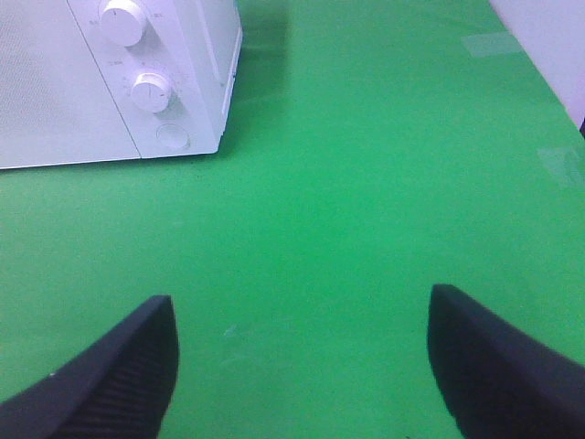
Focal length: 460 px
(1) Would a 10 inches advance of the TCP along its approach vector fall short of the white knob at (151, 93)?
Solution: Yes
(2) How far ahead of the fingertips, along the approach axis, is the white microwave at (108, 80)?
Solution: About 14.8 inches
(3) Along the approach direction, how far must the gripper still advance to reach the round button at (171, 136)?
Solution: About 16.1 inches
(4) Before approaching the white microwave at (108, 80), how far must I move horizontally and vertically to be lined up?
Solution: 7.0 inches to the left; 0.9 inches up
(5) sideways move needed to align with the white knob at (151, 93)?
Solution: 5.2 inches to the left
(6) How should I move, left or right, to get my gripper in line with the round button at (171, 136)?
Solution: Left
